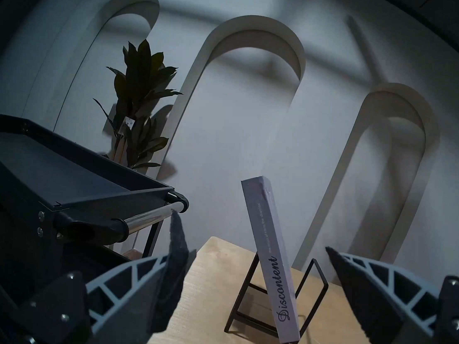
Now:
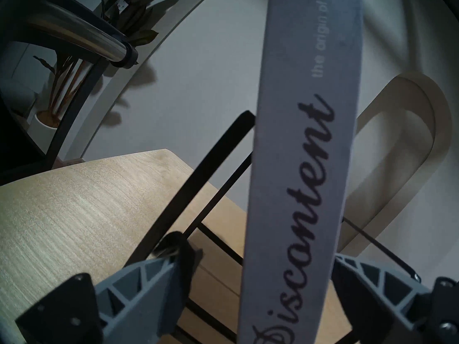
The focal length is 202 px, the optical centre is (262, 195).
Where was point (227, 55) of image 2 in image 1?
[225, 135]
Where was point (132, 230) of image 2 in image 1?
[218, 292]
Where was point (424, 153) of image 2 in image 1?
[420, 146]
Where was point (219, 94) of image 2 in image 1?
[229, 166]
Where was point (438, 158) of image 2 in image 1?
[434, 147]
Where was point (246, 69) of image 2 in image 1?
[244, 140]
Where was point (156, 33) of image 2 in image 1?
[167, 139]
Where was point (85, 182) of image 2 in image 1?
[190, 277]
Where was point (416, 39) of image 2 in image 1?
[372, 54]
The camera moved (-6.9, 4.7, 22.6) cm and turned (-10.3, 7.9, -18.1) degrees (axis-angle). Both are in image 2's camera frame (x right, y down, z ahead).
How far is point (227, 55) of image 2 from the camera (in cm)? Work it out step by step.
Match in image 1: (225, 135)
Lens distortion: too large to triangulate
Estimated depth ~ 124.5 cm
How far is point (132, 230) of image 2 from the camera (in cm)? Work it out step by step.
Match in image 1: (218, 292)
Lens distortion: too large to triangulate
Estimated depth ~ 17.7 cm
